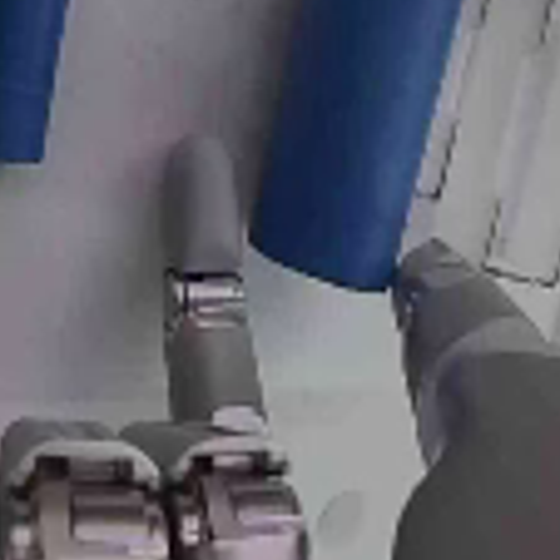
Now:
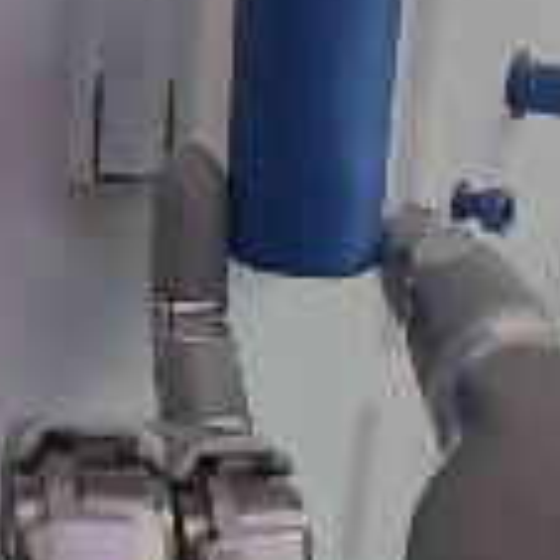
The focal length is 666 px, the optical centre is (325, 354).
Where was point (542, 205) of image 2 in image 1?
out of view
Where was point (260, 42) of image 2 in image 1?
moved
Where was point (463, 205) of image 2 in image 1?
out of view
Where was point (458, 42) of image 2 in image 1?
out of view
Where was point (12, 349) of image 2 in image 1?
[276, 310]
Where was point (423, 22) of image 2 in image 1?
out of view
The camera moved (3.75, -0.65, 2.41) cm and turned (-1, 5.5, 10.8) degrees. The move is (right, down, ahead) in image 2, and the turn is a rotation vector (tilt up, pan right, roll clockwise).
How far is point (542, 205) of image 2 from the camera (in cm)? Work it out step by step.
Same point in image 1: out of view, so can't triangulate
Depth ≈ 27.7 cm
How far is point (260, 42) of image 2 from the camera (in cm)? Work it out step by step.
Same point in image 1: it moved, so can't triangulate
Depth ≈ 11.7 cm
